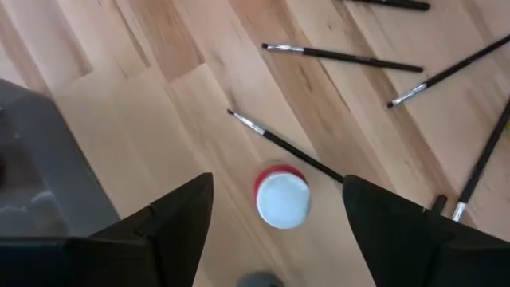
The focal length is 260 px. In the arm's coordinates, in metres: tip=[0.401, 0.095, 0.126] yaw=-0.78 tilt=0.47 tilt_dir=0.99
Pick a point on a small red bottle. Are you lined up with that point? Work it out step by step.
Small red bottle: pixel (281, 196)
Going straight down, the gripper lands at: (280, 188)
Error right in the picture ≈ 0.000 m
Error up in the picture ≈ -0.004 m
Picture right, in the arm's axes = (cos(yaw), sin(yaw)) = (cos(-0.78), sin(-0.78)) = (0.711, -0.703)
Picture up, in the arm's axes = (-sin(yaw), cos(yaw)) = (0.703, 0.711)
Move = error right × picture right + error up × picture up = 0.000 × (0.711, -0.703) + (-0.004) × (0.703, 0.711) = (-0.003, -0.003) m
New position = tip + move = (0.401, 0.095) + (-0.003, -0.003) = (0.398, 0.092) m
Distance to move = √((-0.003)² + (-0.003)²) = 0.004 m
Lined up (within 0.02 m)? 0.004 < 0.02, so yes
